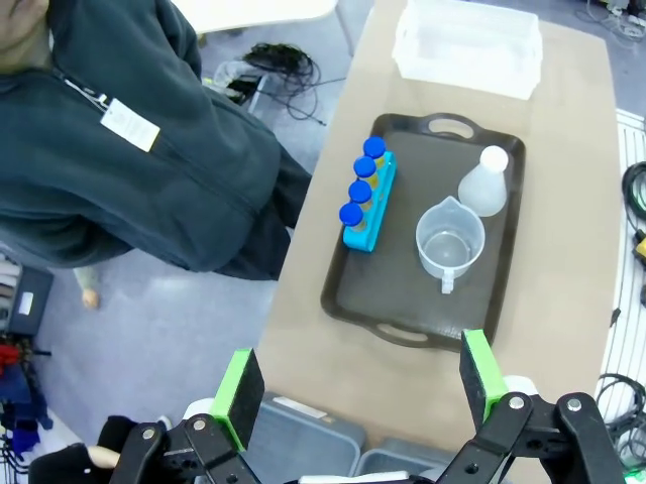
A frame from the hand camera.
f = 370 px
what is distance of the spot at pixel (x=186, y=378) to the camera
About 1.665 metres
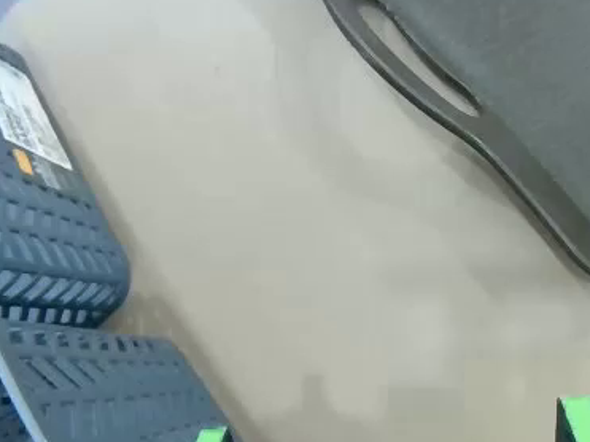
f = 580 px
what is distance of the spot at pixel (x=45, y=150) to the camera
About 0.280 metres
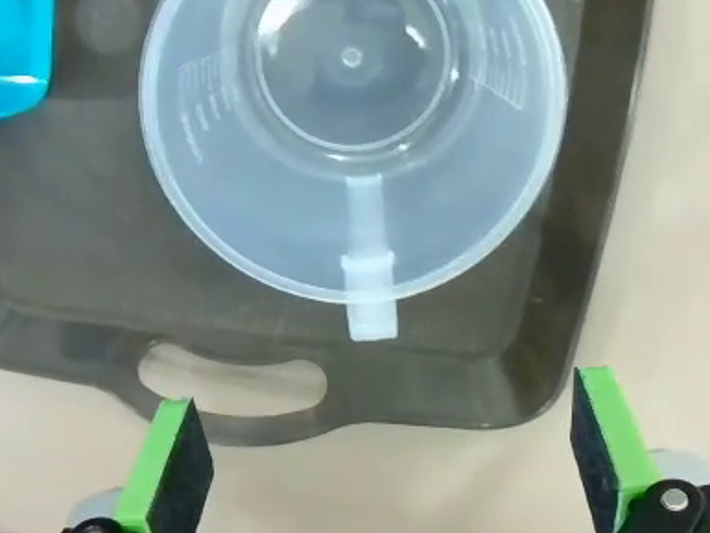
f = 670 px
what is distance of the spot at pixel (x=52, y=458) to the camera
About 0.335 metres
